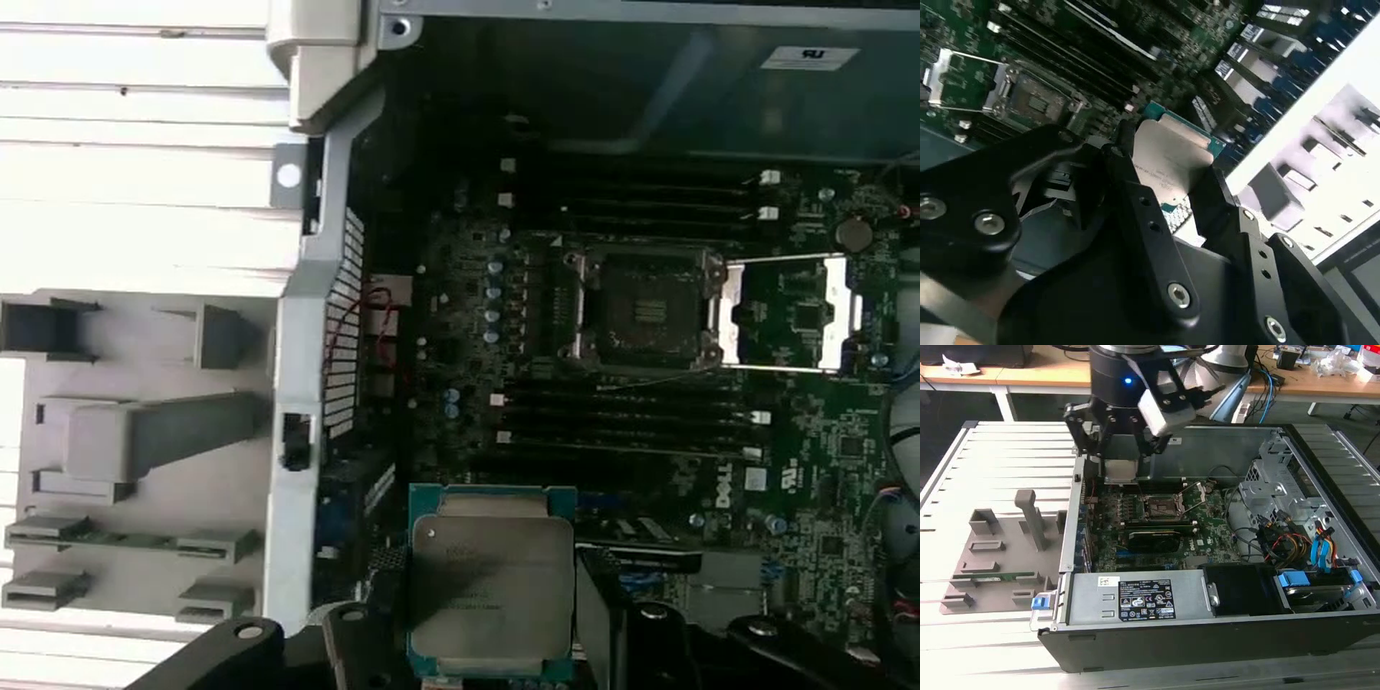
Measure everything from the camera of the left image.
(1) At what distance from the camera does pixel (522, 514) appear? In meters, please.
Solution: The camera is separated from pixel (522, 514) by 0.149m.
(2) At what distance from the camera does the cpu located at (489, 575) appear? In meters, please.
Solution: The camera is separated from the cpu located at (489, 575) by 0.147m.
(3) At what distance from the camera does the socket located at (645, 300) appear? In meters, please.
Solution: The camera is separated from the socket located at (645, 300) by 0.337m.
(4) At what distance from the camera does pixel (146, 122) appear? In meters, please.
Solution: The camera is separated from pixel (146, 122) by 0.375m.
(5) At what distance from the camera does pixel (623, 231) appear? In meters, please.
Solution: The camera is separated from pixel (623, 231) by 0.339m.
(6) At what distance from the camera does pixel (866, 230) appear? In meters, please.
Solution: The camera is separated from pixel (866, 230) by 0.326m.
